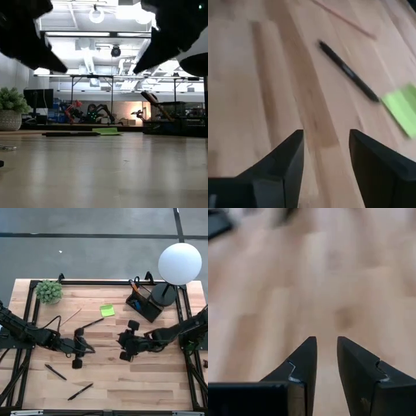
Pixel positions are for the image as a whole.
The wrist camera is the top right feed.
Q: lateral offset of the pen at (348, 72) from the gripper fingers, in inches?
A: 1.9 in right.
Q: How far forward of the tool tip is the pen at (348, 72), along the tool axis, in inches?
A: Approximately 8.0 in.
